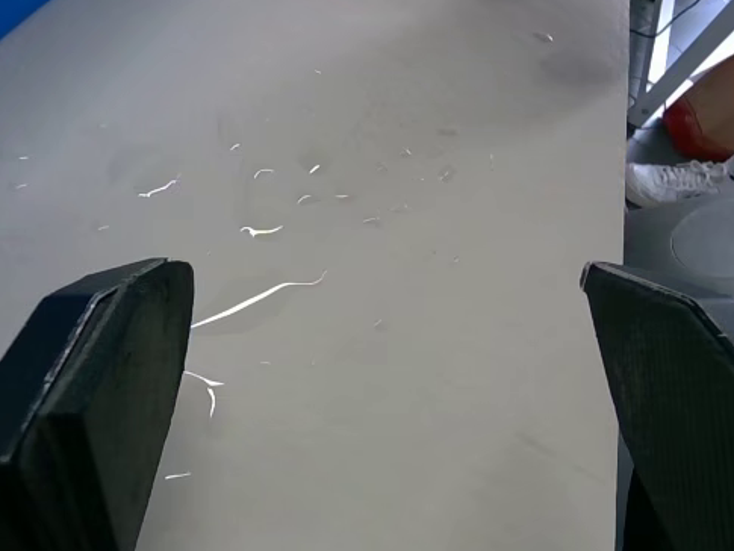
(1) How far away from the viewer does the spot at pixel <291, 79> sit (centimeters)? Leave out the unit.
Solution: 20.3
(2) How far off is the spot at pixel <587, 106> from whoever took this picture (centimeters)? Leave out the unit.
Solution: 23.6
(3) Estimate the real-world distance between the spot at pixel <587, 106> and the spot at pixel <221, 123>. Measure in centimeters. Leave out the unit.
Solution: 14.3
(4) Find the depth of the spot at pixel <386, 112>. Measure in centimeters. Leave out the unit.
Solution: 20.5
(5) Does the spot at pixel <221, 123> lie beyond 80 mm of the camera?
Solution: yes
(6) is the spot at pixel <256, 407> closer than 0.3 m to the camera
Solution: yes
